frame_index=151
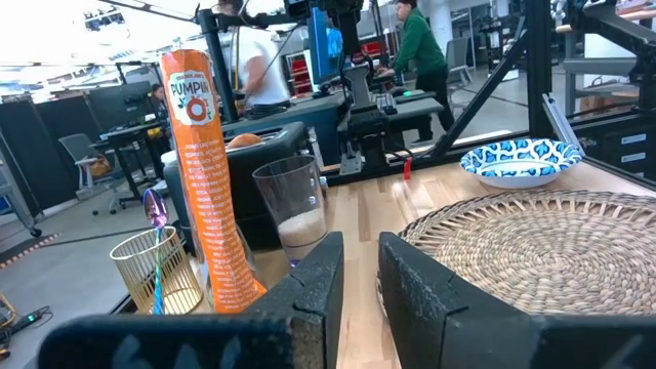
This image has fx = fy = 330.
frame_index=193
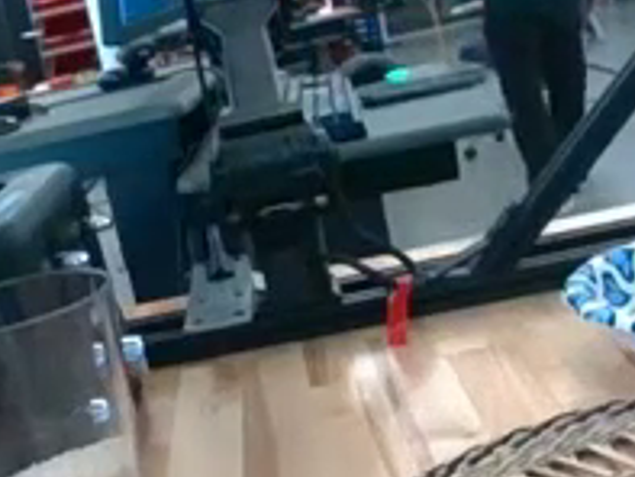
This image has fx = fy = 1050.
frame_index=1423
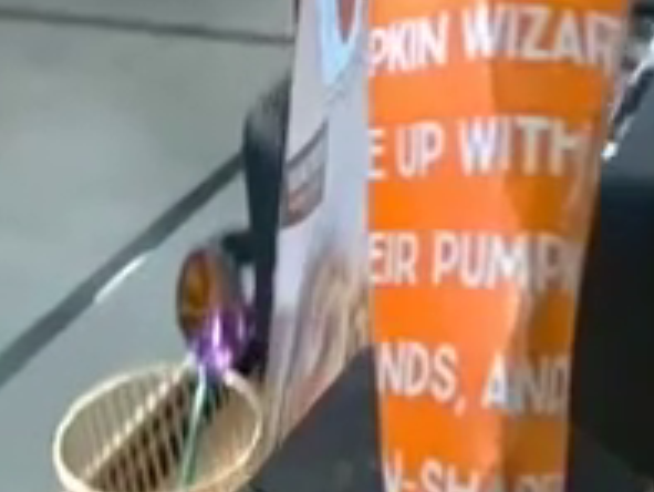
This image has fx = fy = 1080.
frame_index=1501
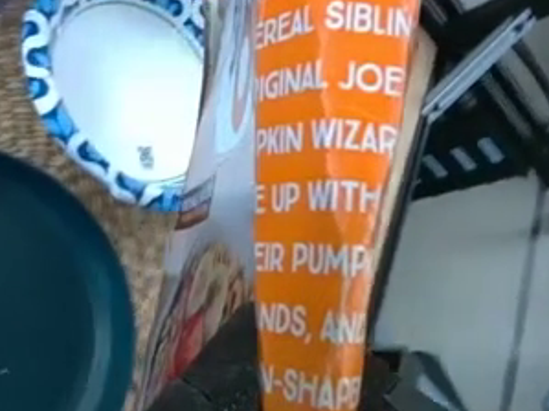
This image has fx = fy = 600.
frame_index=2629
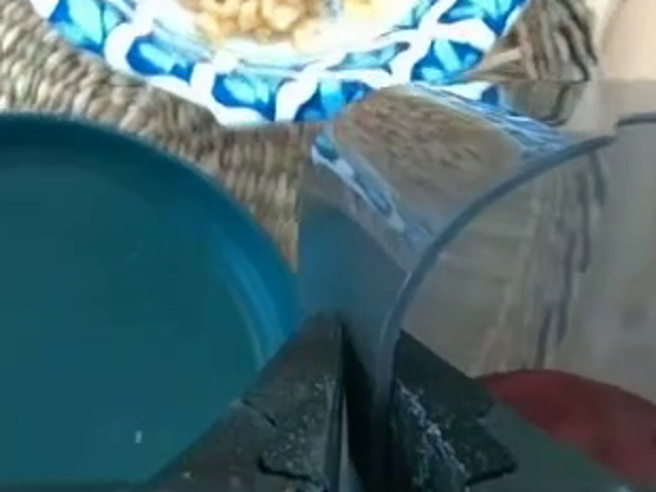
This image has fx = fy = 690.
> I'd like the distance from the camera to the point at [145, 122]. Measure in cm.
24
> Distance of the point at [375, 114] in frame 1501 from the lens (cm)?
6
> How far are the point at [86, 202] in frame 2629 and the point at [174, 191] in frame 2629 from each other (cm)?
3
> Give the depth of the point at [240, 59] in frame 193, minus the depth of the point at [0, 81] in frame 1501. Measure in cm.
43
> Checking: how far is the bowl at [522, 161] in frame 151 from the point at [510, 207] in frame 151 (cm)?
19
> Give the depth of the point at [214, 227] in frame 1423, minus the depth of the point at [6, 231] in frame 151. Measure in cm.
-128
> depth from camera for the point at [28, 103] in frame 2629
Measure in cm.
23
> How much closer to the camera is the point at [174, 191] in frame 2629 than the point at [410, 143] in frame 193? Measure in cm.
93
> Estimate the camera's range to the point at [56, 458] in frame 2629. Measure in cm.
23
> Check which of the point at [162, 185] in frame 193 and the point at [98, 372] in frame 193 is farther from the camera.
point at [162, 185] in frame 193
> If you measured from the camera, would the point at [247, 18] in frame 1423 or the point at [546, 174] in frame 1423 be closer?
point at [546, 174] in frame 1423
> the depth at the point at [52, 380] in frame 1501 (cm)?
32
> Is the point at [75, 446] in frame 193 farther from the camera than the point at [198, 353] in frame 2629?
yes
